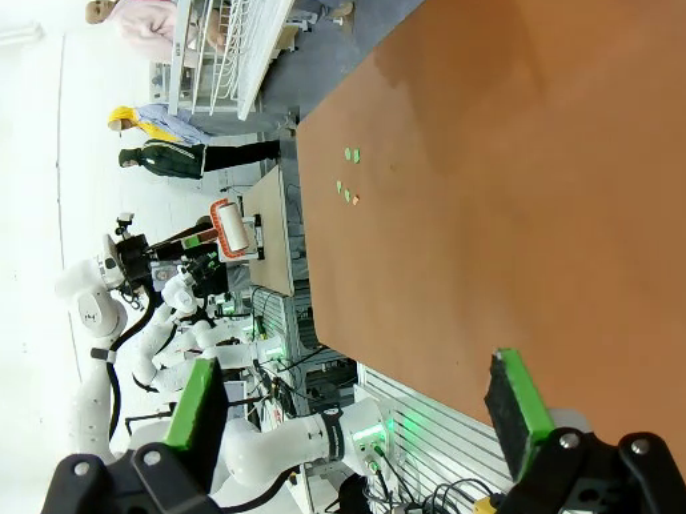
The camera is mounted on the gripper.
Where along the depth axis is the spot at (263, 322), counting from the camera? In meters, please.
~3.118 m
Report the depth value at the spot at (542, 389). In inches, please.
~20.0 in
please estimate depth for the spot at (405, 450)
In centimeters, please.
~106.8 cm
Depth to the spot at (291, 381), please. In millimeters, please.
~2685 mm
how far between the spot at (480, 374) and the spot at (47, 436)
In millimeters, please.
~4076 mm
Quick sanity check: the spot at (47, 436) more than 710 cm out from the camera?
No
